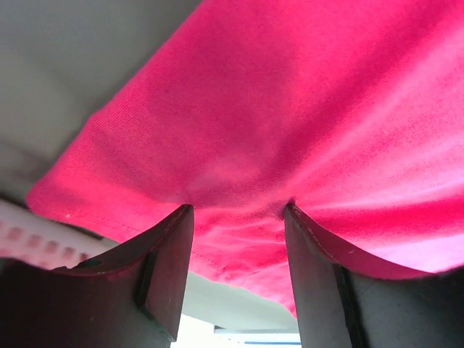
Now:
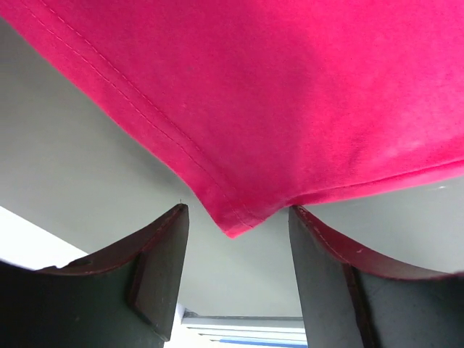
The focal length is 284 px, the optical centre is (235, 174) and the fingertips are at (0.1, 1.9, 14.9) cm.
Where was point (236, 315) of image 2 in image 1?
[252, 328]
